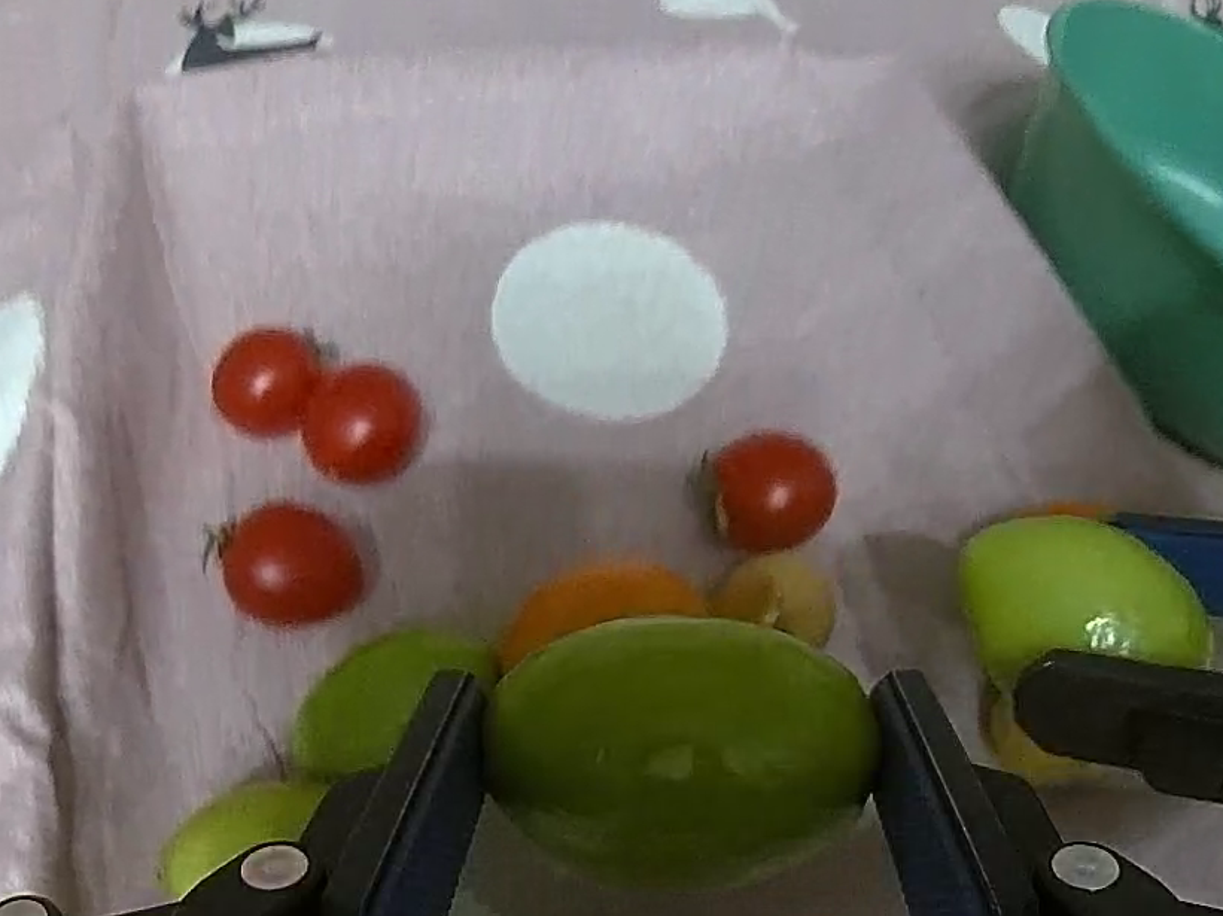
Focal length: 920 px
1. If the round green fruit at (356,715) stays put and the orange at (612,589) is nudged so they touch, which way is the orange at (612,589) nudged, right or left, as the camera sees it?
Left.
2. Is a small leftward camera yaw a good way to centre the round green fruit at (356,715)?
Yes.
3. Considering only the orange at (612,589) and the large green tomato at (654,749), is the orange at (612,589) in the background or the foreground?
The background.
